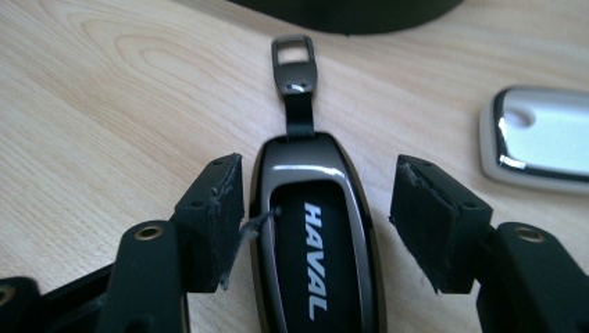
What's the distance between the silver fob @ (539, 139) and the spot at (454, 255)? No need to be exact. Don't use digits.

Seven centimetres

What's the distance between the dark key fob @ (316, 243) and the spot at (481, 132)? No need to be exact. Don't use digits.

Eight centimetres

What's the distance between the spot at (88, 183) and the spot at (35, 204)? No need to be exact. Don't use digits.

Two centimetres

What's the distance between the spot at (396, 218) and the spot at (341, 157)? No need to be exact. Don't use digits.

Three centimetres

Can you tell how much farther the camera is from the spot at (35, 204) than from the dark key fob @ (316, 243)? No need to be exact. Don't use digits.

Three centimetres

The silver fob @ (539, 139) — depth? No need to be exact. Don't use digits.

Eleven centimetres

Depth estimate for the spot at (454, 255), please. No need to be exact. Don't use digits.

Seven centimetres

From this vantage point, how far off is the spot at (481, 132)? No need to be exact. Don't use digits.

Twelve centimetres

